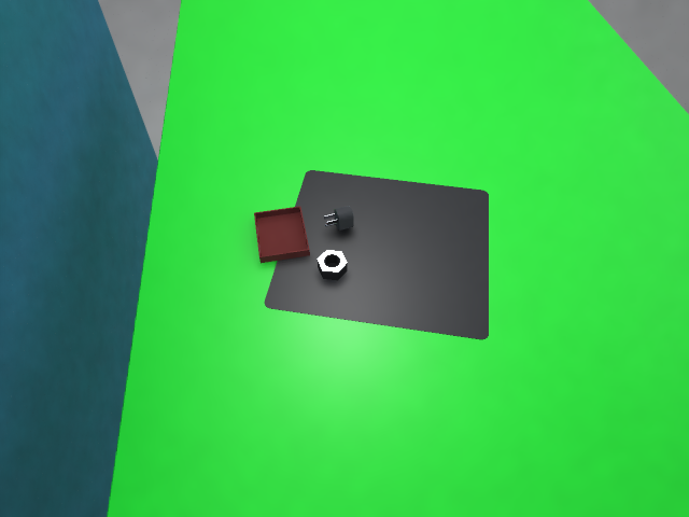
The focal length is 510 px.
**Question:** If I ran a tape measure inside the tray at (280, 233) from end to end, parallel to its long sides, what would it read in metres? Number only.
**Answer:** 0.088

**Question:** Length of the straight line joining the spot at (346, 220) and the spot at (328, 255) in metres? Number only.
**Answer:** 0.069

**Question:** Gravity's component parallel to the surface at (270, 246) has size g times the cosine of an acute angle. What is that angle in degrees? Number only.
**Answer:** 90

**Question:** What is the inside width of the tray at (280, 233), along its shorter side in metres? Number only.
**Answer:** 0.071

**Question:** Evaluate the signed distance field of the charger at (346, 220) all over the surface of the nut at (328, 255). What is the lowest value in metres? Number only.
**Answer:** 0.049

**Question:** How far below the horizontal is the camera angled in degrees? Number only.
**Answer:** 52

